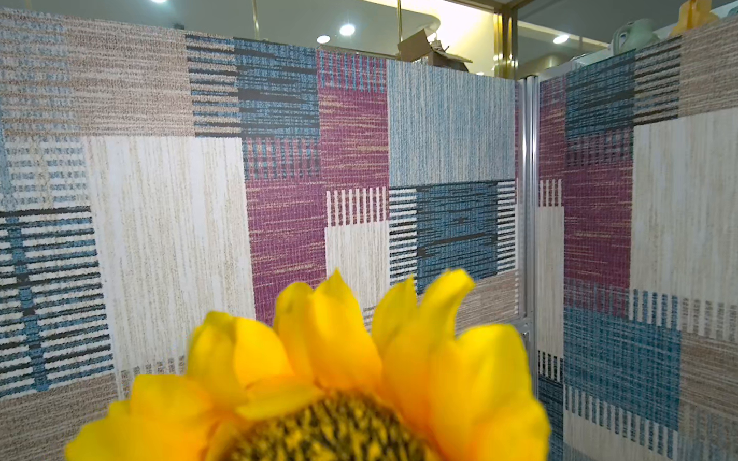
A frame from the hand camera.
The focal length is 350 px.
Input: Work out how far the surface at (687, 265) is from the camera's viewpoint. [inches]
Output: ~25.9 inches
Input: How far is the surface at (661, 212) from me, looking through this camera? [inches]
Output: ~26.9 inches
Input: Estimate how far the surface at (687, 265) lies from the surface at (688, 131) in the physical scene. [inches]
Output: ~8.7 inches
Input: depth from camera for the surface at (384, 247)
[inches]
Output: ~26.9 inches
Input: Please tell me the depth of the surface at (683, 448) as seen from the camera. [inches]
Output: ~27.1 inches
